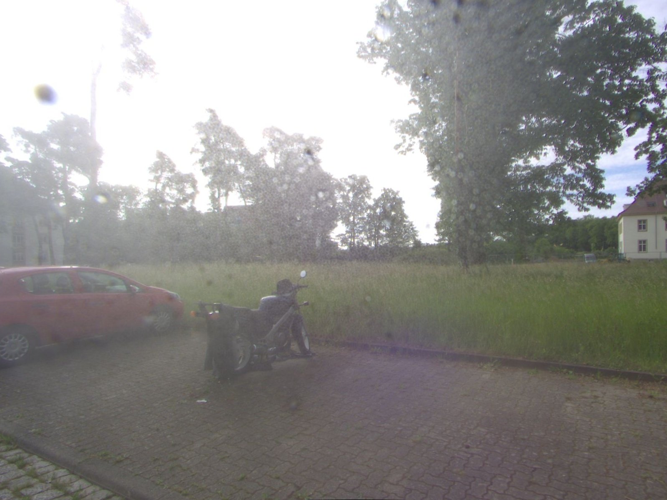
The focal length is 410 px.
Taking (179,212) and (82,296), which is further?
(179,212)

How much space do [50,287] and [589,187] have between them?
2680cm

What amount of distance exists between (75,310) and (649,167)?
5126 cm

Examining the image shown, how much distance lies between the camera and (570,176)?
2441 centimetres

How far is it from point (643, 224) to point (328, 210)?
62755 millimetres

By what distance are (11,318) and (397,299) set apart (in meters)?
6.22

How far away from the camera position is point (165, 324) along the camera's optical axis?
8.66m

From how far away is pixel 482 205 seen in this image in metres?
20.5

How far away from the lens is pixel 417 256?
73281 millimetres

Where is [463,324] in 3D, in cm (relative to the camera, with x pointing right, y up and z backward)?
(218, -119, -671)

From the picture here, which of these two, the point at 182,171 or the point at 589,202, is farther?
the point at 182,171

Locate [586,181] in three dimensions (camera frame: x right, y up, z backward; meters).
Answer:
(15.41, 4.01, -24.21)

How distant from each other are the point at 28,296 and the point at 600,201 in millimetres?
28469

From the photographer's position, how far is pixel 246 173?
229 ft

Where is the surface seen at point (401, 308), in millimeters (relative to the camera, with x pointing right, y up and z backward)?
(1216, -1015, -7238)

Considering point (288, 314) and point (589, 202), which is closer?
point (288, 314)

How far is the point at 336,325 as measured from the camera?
24.8 feet

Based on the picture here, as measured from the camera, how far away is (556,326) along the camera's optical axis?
233 inches

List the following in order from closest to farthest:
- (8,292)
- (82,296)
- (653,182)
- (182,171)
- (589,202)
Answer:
(8,292)
(82,296)
(589,202)
(653,182)
(182,171)

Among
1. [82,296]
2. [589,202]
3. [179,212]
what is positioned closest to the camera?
[82,296]

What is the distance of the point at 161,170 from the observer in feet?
259

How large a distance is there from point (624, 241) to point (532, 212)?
69470 mm

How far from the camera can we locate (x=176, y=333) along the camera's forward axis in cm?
874
